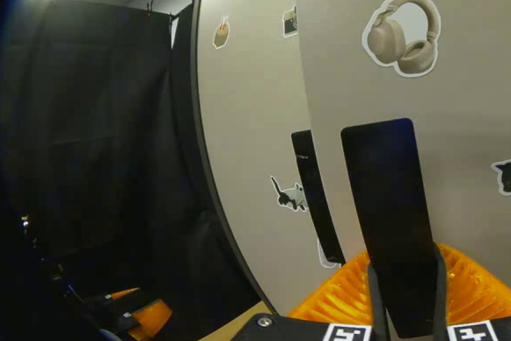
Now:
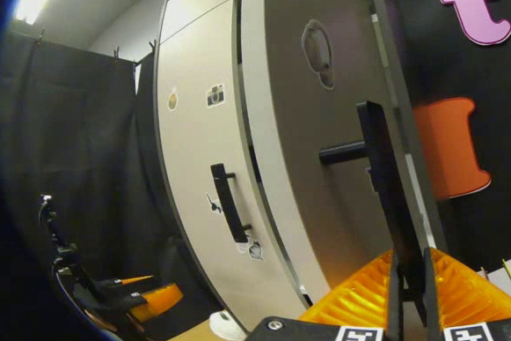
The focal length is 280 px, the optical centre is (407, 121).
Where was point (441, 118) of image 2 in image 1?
out of view
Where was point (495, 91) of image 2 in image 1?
out of view
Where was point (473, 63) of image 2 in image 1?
out of view
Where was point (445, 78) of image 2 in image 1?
out of view
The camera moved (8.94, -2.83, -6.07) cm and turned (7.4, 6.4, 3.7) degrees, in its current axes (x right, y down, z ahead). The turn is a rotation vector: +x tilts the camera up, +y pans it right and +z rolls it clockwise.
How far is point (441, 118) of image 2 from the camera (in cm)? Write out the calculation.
Same point in image 1: out of view, so can't triangulate
Depth by eye ≈ 79.1 cm
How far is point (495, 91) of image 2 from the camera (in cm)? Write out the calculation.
Same point in image 1: out of view, so can't triangulate
Depth by eye ≈ 79.8 cm
